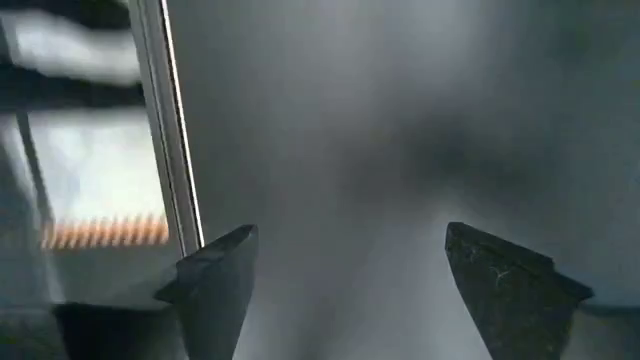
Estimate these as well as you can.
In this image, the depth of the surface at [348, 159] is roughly 154 mm.
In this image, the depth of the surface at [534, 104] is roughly 128 mm.
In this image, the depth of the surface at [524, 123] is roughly 130 mm.
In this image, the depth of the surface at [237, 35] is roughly 157 mm.
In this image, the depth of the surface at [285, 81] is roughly 155 mm.
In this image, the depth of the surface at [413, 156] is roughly 145 mm.
